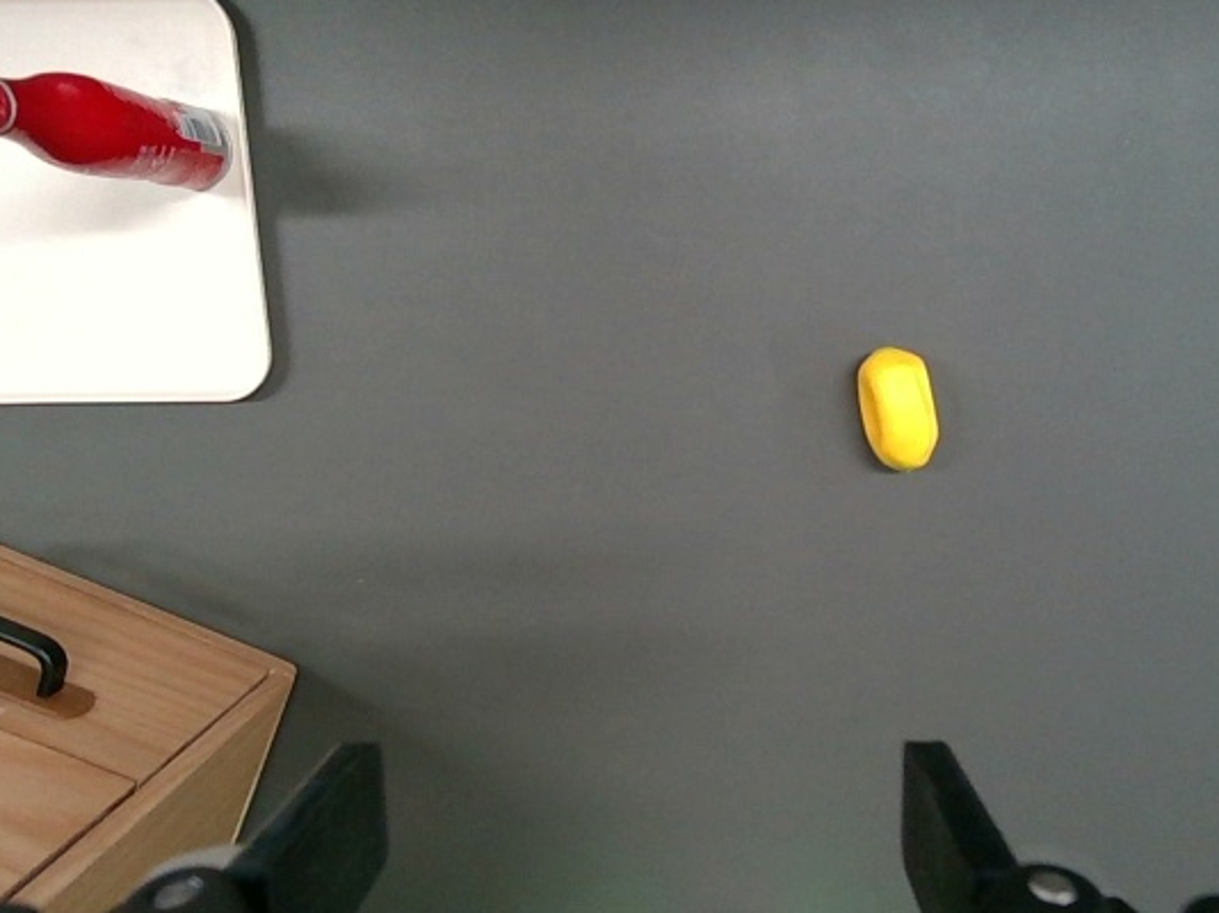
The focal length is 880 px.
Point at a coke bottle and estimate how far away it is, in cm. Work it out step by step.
Location: (97, 126)
Endpoints: (79, 169), (97, 77)
Span in the image = √((97 - 79)² + (169 - 77)²) = 94 px
Real span ≈ 5.0 cm
Depth = focal length · real span / span in the image = 880 · 5.0 / 94 = 46.8 cm
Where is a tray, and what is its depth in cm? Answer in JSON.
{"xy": [85, 320], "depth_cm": 60.0}
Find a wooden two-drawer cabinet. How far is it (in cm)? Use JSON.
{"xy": [85, 756], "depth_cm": 49.0}
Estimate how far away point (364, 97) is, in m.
0.566
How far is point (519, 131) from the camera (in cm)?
57.0
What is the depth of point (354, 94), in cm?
56.6
